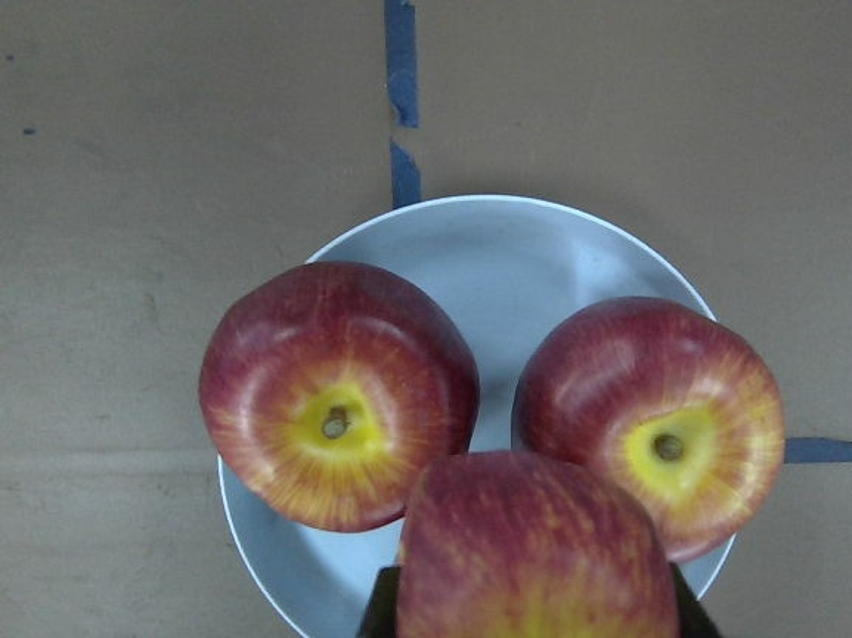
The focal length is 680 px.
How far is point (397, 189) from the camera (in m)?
0.23
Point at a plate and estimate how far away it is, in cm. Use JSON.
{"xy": [510, 265], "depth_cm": 23.2}
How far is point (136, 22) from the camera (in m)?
0.22
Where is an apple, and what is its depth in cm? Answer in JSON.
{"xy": [340, 377], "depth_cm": 17.3}
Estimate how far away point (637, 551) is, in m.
0.13
